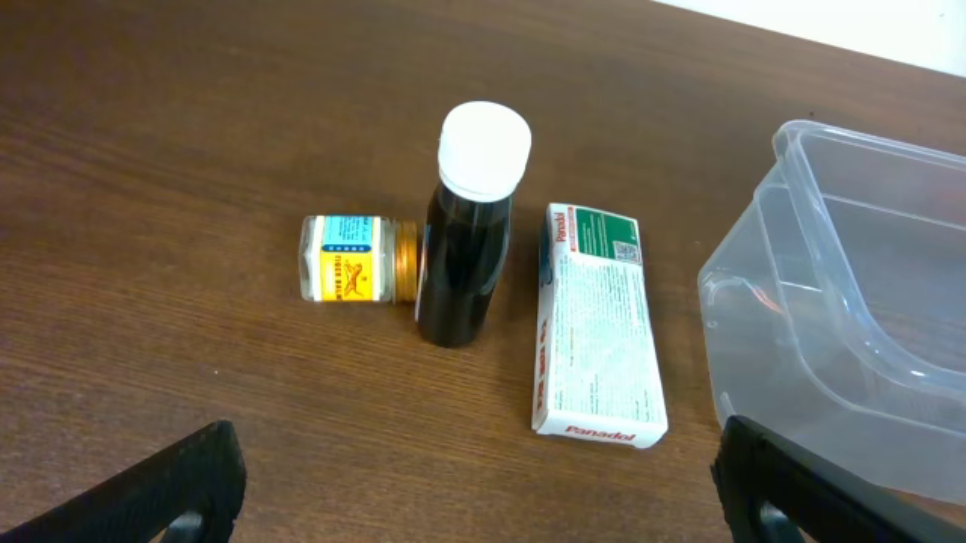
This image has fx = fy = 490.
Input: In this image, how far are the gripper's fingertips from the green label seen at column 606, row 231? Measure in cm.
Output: The gap is 18.6 cm.
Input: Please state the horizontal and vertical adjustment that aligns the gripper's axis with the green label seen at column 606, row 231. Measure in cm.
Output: Aligning the claw with the green label seen at column 606, row 231 in the gripper's frame takes 6.5 cm to the right and 2.3 cm down.
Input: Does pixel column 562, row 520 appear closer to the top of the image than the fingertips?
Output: No.
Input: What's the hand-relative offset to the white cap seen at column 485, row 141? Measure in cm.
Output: 0.1 cm to the right, 4.0 cm up and 9.2 cm forward from the fingertips.
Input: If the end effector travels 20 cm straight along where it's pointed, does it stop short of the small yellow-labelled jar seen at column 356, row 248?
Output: no
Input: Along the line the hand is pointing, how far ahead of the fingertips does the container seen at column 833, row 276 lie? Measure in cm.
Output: 8.3 cm.
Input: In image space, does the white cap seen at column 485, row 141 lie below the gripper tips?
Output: No.
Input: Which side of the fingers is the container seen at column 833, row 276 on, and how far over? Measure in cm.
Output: 12.4 cm to the right or so.
